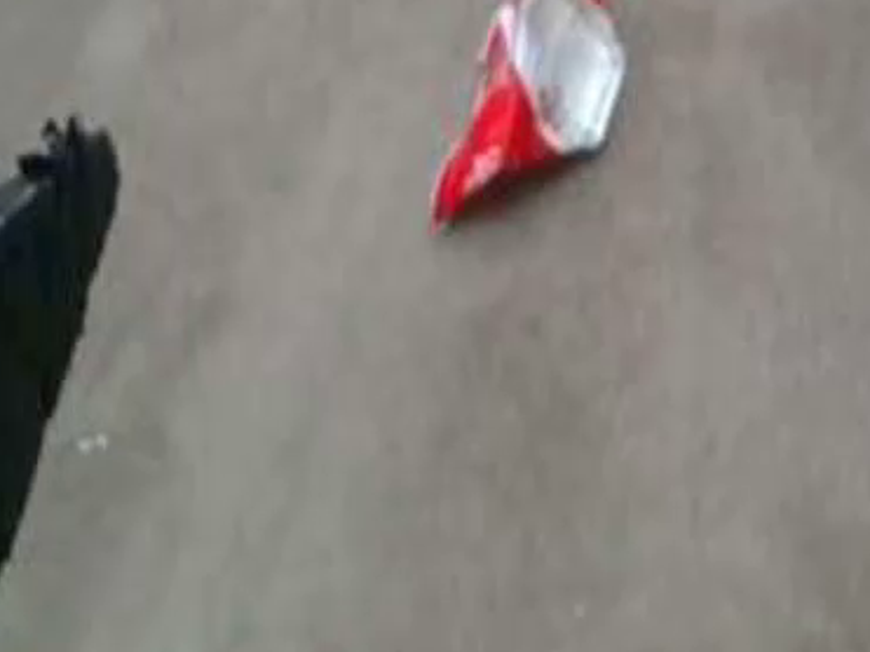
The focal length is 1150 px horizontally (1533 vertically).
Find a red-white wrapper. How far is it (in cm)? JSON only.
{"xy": [554, 59], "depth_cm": 67.7}
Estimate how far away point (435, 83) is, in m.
0.76
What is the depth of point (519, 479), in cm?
55.8
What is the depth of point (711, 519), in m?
0.52
